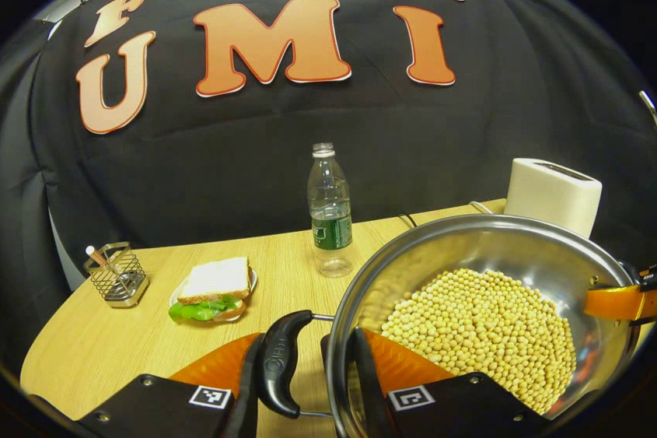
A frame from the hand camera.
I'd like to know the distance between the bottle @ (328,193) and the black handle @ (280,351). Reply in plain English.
The 3D distance between the bottle @ (328,193) and the black handle @ (280,351) comes to 244 mm.
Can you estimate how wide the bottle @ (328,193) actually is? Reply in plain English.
The bottle @ (328,193) is roughly 54 mm across.
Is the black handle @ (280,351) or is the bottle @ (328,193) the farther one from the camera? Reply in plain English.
Looking at the black handle @ (280,351) and the bottle @ (328,193), the one further back is the bottle.
